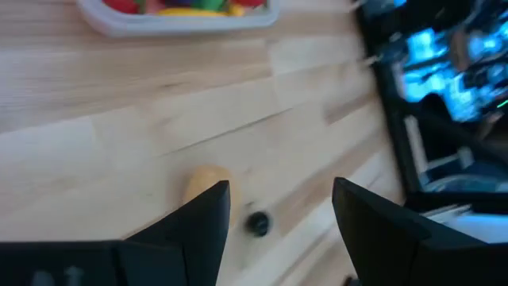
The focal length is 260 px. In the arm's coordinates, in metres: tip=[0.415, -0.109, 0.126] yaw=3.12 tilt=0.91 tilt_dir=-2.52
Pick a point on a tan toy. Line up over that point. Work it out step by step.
Tan toy: at (209, 174)
Going straight down, the gripper lands at: (151, 187)
Offset right in the image ~ 0.035 m
Offset up in the image ~ 0.011 m
Image right, in the arm's axes = (cos(yaw), sin(yaw)) = (cos(3.12), sin(3.12)) = (-1.000, 0.022)
Image up, in the arm's axes = (-sin(yaw), cos(yaw)) = (-0.022, -1.000)
Move = offset right * image right + offset up * image up = 0.035 * (-1.000, 0.022) + 0.011 * (-0.022, -1.000) = (-0.035, -0.010) m
New position = tip + move = (0.415, -0.109) + (-0.035, -0.010) = (0.380, -0.119) m
Distance to move = sqrt((-0.035)**2 + (-0.010)**2) = 0.036 m
Lined up before the move (within 0.02 m)? 0.036 >= 0.02, so no
